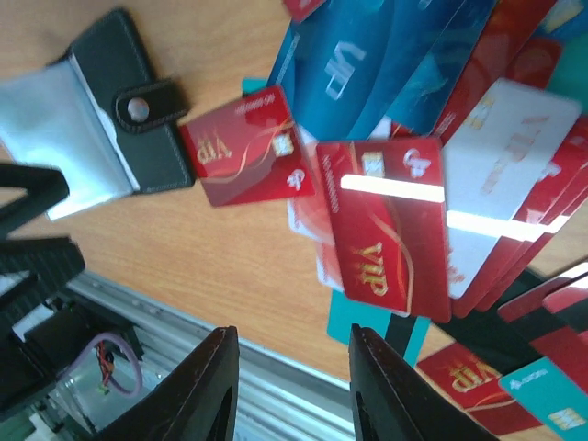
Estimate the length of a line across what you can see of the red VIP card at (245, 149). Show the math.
Actual span ≈ 5.3 cm
Opposite edges: (229, 104), (264, 200)
Apparent span = √((264 - 229)² + (200 - 104)²) = 102 px
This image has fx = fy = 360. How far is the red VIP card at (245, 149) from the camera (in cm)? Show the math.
Distance = focal length × actual span / apparent span = 360 × 5.3 / 102 = 18.7 cm
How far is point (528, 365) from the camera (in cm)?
15.4
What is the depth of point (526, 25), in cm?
10.2
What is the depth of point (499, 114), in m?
0.115
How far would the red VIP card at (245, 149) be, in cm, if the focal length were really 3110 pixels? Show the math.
Distance = focal length × actual span / apparent span = 3110 × 5.3 / 102 = 161.6 cm
